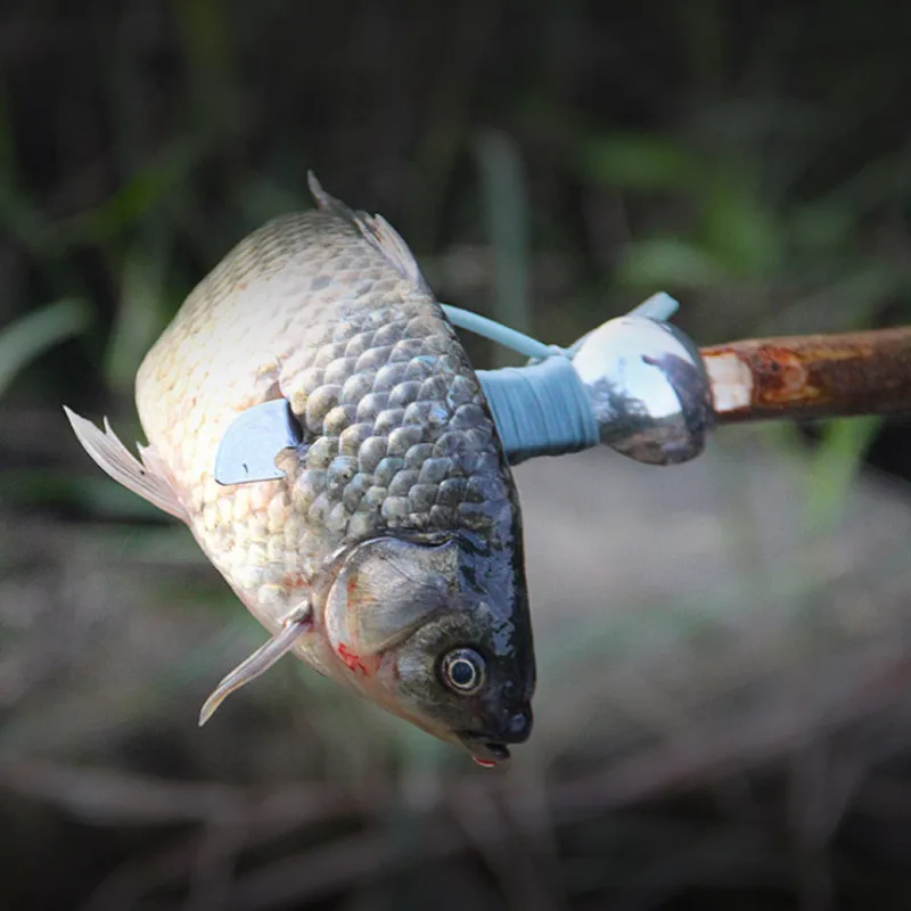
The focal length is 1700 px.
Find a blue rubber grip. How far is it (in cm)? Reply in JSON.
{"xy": [540, 409], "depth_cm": 33.1}
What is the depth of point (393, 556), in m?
0.315
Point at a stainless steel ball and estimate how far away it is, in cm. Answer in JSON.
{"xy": [646, 390], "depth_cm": 32.9}
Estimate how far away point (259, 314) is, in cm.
33.2
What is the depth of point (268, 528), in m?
0.319
